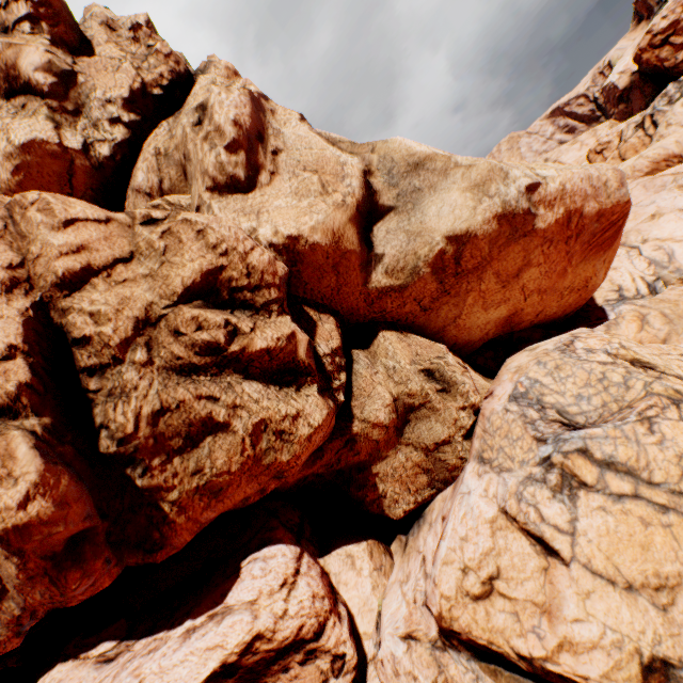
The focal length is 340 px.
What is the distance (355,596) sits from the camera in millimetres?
9953

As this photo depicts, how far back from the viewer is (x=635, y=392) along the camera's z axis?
23.6 ft

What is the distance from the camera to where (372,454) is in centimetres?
987

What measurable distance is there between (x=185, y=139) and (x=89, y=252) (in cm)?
461

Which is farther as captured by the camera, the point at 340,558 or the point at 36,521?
the point at 340,558

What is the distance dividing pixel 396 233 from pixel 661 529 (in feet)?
25.4

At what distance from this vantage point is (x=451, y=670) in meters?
6.90

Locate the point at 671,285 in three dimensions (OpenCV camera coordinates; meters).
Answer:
(11.25, -1.91, 11.63)

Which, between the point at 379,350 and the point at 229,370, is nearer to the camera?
the point at 229,370

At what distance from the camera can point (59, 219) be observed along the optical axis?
647cm

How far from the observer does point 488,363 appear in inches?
444

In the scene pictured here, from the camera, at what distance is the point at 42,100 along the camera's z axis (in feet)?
33.5

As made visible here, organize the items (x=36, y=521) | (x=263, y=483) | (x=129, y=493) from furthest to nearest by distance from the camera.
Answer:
1. (x=263, y=483)
2. (x=129, y=493)
3. (x=36, y=521)

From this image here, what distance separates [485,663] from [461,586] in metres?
1.58

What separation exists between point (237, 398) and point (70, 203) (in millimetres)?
5012

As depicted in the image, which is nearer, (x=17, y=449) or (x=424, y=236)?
(x=17, y=449)

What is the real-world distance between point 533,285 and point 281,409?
285 inches

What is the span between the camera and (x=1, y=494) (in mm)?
5008

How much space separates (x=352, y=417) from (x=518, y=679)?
19.5ft

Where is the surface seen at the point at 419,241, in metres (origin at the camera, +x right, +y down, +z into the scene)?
(1.94, -2.47, 8.46)

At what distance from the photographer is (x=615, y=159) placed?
36250mm

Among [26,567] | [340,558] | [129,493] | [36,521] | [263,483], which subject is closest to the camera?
[36,521]

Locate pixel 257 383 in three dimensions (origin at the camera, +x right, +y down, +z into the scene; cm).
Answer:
(-182, 92, 743)
